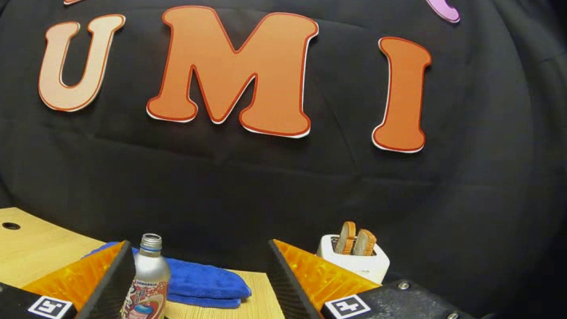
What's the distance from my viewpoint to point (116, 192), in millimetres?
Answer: 482 millimetres
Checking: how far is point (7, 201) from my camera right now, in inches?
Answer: 15.5 inches
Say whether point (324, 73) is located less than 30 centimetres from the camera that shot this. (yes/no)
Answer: no
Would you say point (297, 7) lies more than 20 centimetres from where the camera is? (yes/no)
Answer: yes
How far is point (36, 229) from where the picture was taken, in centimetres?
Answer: 38.1 centimetres
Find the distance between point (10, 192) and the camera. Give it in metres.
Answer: 0.399 metres
